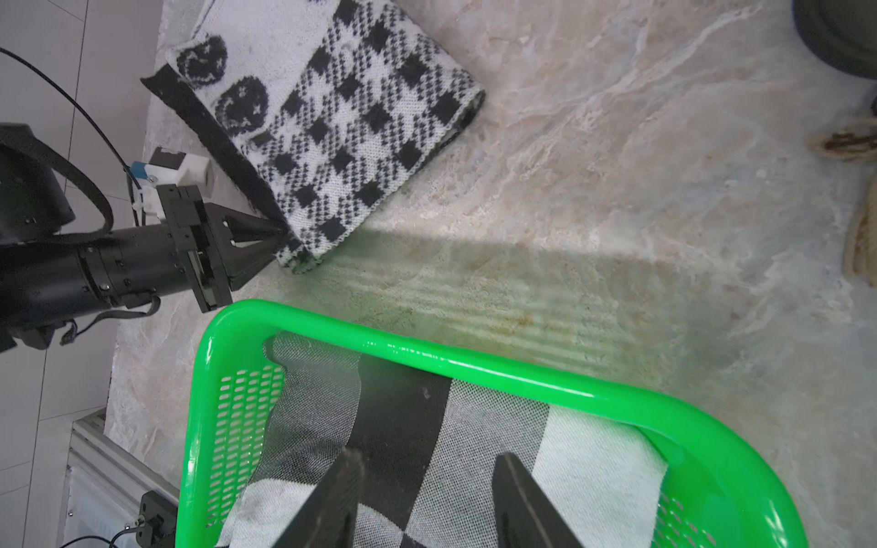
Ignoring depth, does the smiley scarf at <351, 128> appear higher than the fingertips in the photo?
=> Yes.
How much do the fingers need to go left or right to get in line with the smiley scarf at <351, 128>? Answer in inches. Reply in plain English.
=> Relative to the jaws, the side-to-side position of the smiley scarf at <351, 128> is 3.1 in to the left.
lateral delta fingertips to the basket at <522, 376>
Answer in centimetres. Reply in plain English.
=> The lateral move that lines the hand up with the basket at <522, 376> is 4.9 cm to the right.
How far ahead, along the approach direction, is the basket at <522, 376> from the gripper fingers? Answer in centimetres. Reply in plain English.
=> The approach-axis offset between the TCP and the basket at <522, 376> is 6.4 cm.
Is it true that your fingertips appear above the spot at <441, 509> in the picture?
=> Yes.
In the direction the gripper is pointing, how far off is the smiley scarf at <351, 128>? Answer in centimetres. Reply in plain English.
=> Looking down the gripper's axis, the fingertips are behind the smiley scarf at <351, 128> by 27.1 cm.
